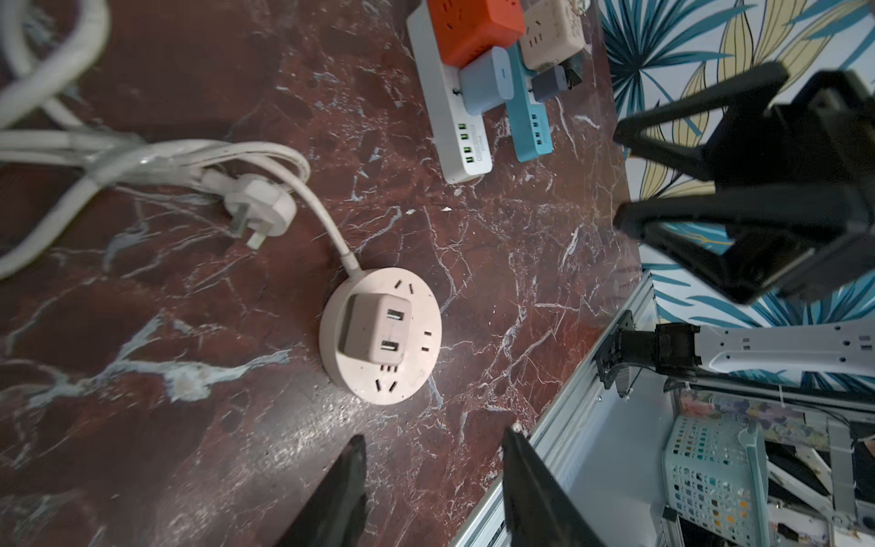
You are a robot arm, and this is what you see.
- Is the plug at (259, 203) in the direction the gripper goes when it moves right in the camera image?
- No.
- Copying the photo's arrangement of the plug and the socket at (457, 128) onto a shelf, which side would the socket occupy, right or left?
- Right.
